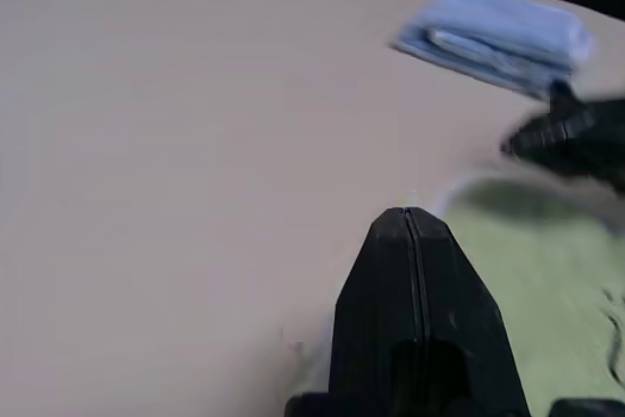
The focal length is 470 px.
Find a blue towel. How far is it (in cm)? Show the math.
Location: (519, 44)
Edges: (420, 12), (579, 63)
Apparent size = √((579 − 420)² + (63 − 12)²) = 167 px
Actual size ≈ 15.0 cm
Distance = focal length × actual size ÷ apparent size = 470 × 15.0 ÷ 167 = 42.2 cm
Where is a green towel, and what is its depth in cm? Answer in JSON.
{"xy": [614, 319], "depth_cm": 23.2}
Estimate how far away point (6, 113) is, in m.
0.300
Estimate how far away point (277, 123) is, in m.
0.334
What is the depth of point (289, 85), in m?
0.377
